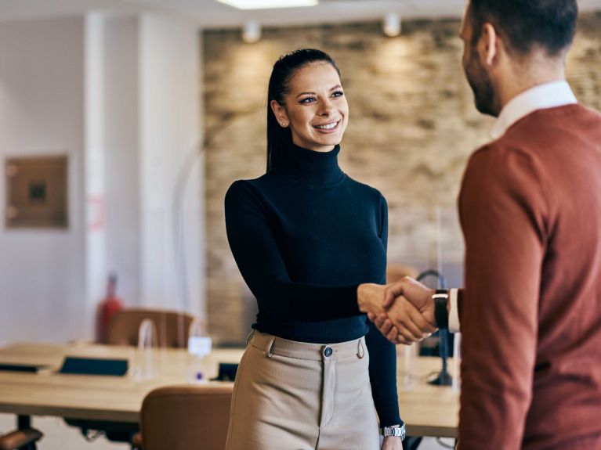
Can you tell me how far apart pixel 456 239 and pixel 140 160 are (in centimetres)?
266

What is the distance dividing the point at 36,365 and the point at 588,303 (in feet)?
9.02

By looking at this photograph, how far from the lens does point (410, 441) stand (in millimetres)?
2893

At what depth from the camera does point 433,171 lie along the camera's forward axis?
7.14 m

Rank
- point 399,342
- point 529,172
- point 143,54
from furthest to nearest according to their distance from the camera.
point 143,54 → point 399,342 → point 529,172

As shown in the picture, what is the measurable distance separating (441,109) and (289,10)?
1510 millimetres

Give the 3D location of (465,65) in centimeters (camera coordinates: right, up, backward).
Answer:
(24, 24, -125)

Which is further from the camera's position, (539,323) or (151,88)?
(151,88)

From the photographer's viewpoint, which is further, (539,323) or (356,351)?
(356,351)

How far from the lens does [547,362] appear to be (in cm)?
114

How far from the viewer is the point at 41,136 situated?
6934 mm

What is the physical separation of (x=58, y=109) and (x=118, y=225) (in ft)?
3.46

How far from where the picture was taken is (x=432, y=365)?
333cm

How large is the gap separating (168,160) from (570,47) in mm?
6193

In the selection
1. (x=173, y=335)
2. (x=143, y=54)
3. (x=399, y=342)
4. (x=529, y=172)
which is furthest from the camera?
(x=143, y=54)

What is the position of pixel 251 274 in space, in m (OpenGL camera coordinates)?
(-0.10, -0.10, -1.76)

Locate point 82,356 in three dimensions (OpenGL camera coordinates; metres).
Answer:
(-0.95, -0.57, -3.68)

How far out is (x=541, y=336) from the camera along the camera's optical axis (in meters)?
1.14

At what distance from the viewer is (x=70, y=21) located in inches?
269

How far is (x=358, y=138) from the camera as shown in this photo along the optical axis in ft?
23.9

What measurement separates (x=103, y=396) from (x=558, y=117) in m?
2.15

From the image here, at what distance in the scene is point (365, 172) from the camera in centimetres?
729

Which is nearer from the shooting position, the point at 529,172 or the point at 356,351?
the point at 529,172
